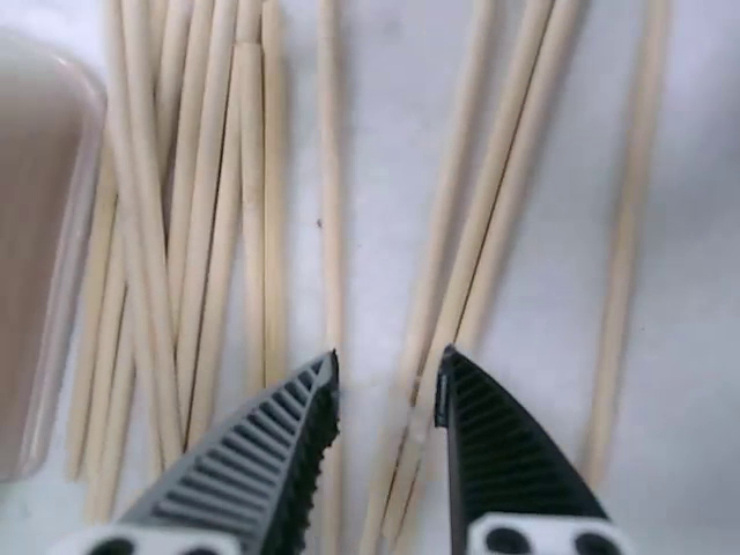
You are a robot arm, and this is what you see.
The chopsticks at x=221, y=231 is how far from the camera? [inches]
5.6 in or so.

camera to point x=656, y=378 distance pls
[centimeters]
It's about 13.4 cm away.

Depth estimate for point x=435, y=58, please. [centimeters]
Roughly 12.6 cm from the viewpoint.

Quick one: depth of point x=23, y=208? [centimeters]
Roughly 13.3 cm from the viewpoint.

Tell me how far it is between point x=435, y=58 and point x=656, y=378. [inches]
3.8 in

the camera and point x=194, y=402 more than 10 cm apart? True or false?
true

